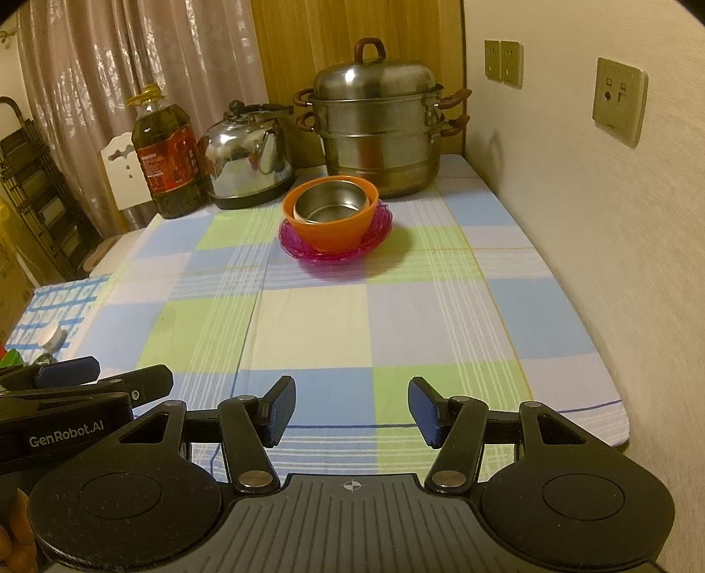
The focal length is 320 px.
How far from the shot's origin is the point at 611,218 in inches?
11.85

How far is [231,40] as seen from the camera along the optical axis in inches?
47.02

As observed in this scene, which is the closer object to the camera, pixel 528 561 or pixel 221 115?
pixel 528 561

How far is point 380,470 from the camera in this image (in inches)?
11.49

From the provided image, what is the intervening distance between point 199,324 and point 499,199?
0.649m

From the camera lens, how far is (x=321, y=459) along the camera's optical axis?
0.308 metres

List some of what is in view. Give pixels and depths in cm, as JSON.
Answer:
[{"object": "magenta plate", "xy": [379, 234], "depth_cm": 49.9}, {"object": "orange bowl", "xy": [331, 229], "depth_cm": 46.4}, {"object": "steel bowl", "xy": [332, 204], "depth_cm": 54.4}, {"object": "oil bottle", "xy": [165, 154], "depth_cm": 63.3}, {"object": "tiered steel steamer pot", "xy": [375, 128], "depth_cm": 55.0}, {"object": "steel kettle", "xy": [247, 161], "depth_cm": 66.5}]

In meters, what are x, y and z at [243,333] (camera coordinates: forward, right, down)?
(0.452, -0.153, 0.039)

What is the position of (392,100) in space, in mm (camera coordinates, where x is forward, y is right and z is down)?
(508, 74, -367)

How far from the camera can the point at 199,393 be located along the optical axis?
0.382 metres

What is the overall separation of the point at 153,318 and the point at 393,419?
0.426 m

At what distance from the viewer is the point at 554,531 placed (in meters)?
0.038

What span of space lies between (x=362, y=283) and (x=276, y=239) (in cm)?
22.1

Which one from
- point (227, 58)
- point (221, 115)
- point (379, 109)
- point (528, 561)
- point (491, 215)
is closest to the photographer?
point (528, 561)

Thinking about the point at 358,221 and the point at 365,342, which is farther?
the point at 358,221

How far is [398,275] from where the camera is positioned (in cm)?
49.5

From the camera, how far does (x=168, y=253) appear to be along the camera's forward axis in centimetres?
63.4

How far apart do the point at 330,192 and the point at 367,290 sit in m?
0.189
